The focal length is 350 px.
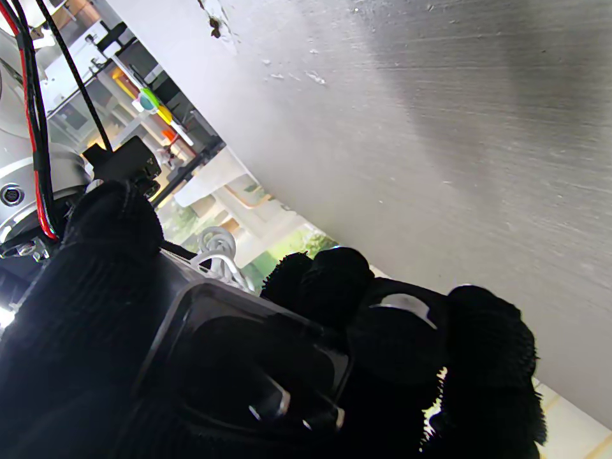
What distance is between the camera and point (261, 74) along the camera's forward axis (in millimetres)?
363

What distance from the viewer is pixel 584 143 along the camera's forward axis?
5.88 inches

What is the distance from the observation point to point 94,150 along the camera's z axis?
0.224 m

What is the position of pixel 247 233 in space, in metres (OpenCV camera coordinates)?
(-0.149, 0.011, 0.858)

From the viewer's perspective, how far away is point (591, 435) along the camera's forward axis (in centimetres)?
36.2

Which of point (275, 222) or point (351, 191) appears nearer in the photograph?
point (351, 191)

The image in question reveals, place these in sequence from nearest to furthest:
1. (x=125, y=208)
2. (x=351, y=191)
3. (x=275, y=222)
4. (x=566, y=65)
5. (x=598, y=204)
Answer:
1. (x=125, y=208)
2. (x=566, y=65)
3. (x=598, y=204)
4. (x=351, y=191)
5. (x=275, y=222)

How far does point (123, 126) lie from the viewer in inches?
88.35

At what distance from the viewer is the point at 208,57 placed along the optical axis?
45.2 cm

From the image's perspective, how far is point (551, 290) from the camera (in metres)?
0.249

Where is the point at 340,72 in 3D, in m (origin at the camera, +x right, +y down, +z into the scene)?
(0.022, -0.106, 0.247)

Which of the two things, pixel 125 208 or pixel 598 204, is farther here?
pixel 598 204

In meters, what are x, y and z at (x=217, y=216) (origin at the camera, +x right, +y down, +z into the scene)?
(-0.256, -0.037, 0.975)

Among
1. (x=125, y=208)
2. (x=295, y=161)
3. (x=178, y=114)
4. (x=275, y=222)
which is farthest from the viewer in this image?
(x=178, y=114)

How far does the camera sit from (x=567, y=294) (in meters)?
0.238

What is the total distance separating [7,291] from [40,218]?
357.2 centimetres

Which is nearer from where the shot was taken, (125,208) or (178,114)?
(125,208)

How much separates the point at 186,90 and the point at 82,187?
0.598 meters

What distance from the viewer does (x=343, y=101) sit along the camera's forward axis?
0.896ft

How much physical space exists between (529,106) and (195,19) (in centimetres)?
36.1

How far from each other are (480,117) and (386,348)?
0.467ft

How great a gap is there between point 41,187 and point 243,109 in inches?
14.90

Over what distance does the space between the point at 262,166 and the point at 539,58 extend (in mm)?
639
